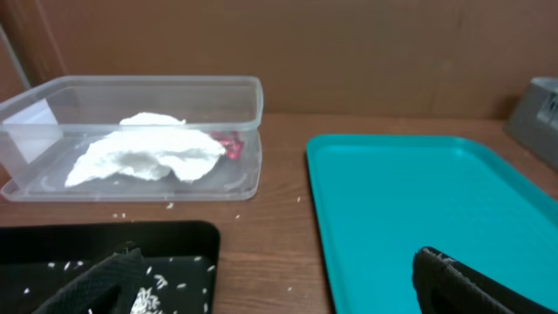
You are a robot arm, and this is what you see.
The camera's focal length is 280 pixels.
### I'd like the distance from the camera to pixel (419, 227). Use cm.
Roughly 33.2 cm.

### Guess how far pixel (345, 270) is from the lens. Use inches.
Roughly 10.9 in.

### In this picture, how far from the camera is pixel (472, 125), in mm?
Roughly 588 mm.

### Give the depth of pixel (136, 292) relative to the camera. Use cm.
Roughly 9.2 cm.

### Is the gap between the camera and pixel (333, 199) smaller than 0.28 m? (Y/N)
N.

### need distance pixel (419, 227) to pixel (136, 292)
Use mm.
Roughly 322 mm.

